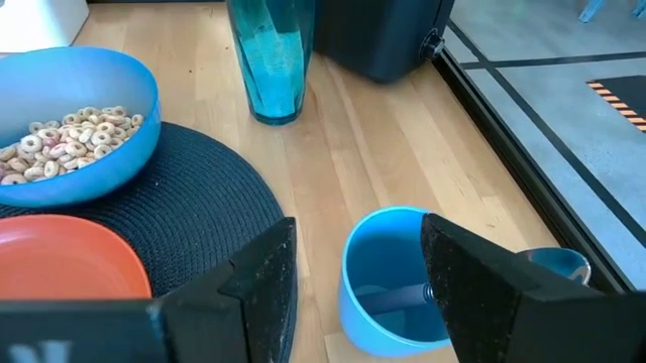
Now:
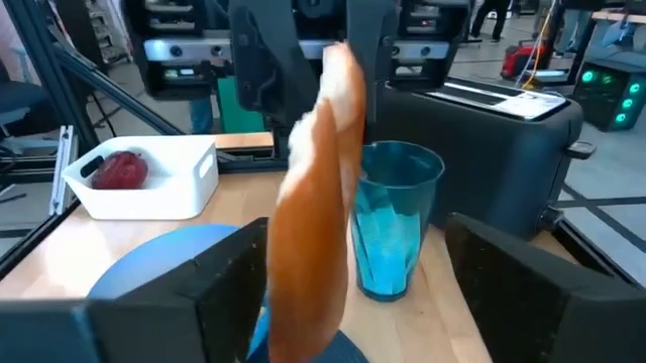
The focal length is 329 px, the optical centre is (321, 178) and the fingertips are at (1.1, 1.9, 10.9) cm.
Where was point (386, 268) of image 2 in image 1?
[274, 90]
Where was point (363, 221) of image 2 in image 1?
[246, 43]
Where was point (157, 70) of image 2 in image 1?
out of view
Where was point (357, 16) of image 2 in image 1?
out of view
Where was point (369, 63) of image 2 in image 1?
out of view
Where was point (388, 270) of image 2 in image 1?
[276, 92]
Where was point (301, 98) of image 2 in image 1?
out of view
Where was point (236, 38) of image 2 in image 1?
out of view
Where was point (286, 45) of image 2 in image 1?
out of view
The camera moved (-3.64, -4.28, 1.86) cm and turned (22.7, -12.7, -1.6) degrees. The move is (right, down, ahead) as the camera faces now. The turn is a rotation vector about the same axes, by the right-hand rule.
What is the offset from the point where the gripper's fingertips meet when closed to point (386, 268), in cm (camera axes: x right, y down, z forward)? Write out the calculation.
Match in image 1: (274, 90)
Lens distortion: small
With the camera's turn undone = (274, 90) rotated by (-22.7, 12.7, 1.6) degrees = (349, 223)
Disparity in y = 223 - 268 = -45 px
Pixels from centre = 223 - 178 = 45 px
Depth = (focal length × move down - pixels from centre × move ahead) / disparity = (329 × (-4.28) - 45 × 1.86) / (-45) = (-1408.12 - 83.7) / (-45) = -1491.82 / (-45) = 33.2 cm
Right of the camera = (x - centre x) × depth / focal length = (386 - 321) × 33.2 / 329 = 6.6 cm
Down from the camera = (y - centre y) × depth / focal length = (268 - 178) × 33.2 / 329 = 9.1 cm
Offset = (right, down, depth) - fingertips = (6.6, 9.1, 33.2) - (1.1, 1.9, 10.9) = (5.5, 7.2, 22.3) cm
Would closing now pinch that exact spot? no
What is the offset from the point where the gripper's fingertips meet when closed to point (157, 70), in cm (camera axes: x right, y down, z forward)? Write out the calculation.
Match in image 1: out of view, so can't triangulate
Depth by eye ≈ 17.9 cm
Right of the camera = (x - centre x) × depth / focal length = (157 - 321) × 17.9 / 329 = -8.9 cm
Down from the camera = (y - centre y) × depth / focal length = (70 - 178) × 17.9 / 329 = -5.9 cm
Offset = (right, down, depth) - fingertips = (-8.9, -5.9, 17.9) - (1.1, 1.9, 10.9) = (-10.0, -7.8, 7.0) cm
Would closing now pinch that exact spot? no
